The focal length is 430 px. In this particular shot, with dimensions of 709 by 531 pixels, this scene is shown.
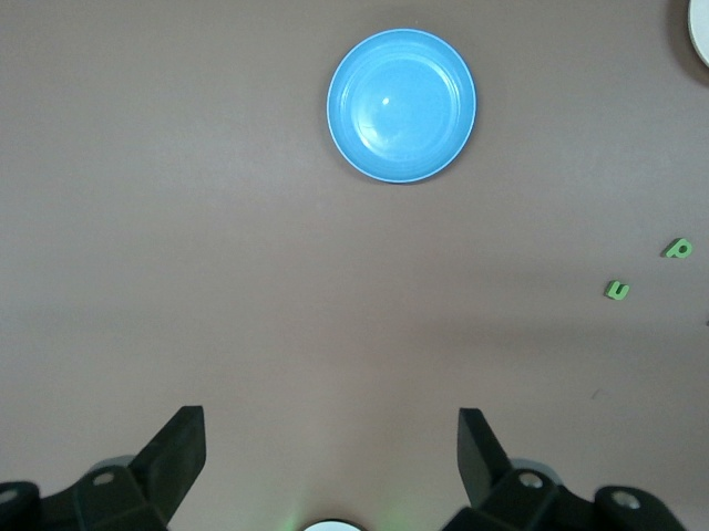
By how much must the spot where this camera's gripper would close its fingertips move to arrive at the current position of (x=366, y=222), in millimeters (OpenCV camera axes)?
(22, -131, 463)

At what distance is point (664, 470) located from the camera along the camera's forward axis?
651 millimetres

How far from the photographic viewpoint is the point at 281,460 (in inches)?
27.38

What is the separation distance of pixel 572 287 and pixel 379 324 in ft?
0.94

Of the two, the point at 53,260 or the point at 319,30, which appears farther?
the point at 53,260

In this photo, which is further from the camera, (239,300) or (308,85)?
(239,300)

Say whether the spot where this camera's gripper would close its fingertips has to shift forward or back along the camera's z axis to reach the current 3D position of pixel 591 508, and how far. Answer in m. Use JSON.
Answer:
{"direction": "back", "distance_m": 0.063}

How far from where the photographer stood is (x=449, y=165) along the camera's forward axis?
0.61m

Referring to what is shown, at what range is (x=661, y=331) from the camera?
61.9cm

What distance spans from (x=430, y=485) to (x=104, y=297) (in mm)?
598

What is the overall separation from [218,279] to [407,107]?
1.229 ft

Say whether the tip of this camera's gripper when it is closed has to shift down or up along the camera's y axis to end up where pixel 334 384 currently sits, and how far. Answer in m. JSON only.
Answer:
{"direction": "down", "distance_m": 0.116}

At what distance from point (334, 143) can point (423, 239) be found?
0.620 ft

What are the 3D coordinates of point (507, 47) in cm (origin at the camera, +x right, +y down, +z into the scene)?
(20.3, -30.3, 57.8)

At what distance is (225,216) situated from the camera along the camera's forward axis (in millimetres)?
641

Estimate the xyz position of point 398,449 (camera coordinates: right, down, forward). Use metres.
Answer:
(0.064, 0.284, 0.677)

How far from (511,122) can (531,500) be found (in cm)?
58.4

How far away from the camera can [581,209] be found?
60.2 cm

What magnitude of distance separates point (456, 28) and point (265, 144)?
309 millimetres

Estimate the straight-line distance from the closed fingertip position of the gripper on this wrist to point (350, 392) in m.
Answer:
0.52

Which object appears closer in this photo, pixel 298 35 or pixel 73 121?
pixel 298 35

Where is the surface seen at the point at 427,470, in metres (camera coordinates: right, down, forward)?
(0.110, 0.319, 0.679)

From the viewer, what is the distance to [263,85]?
1.997 ft

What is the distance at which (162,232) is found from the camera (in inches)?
25.67

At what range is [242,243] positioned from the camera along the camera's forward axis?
0.65 m
